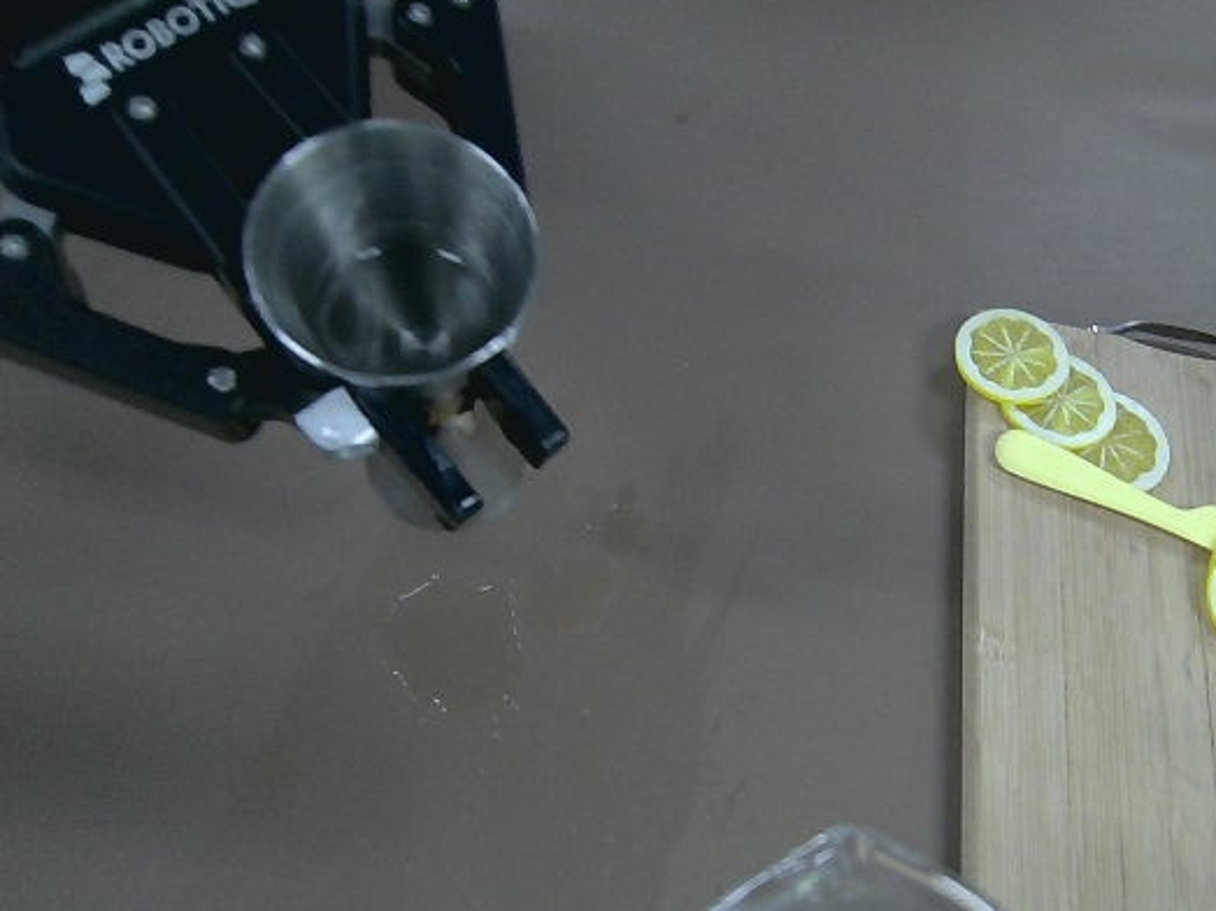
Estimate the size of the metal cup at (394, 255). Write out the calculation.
Real span ~ 4.9 cm
Opposite edges: (248, 219), (527, 289)
Span in the image = sqrt((527 - 248)**2 + (289 - 219)**2) = 288 px
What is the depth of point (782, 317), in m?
0.556
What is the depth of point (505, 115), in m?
0.242
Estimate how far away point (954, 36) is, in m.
0.674
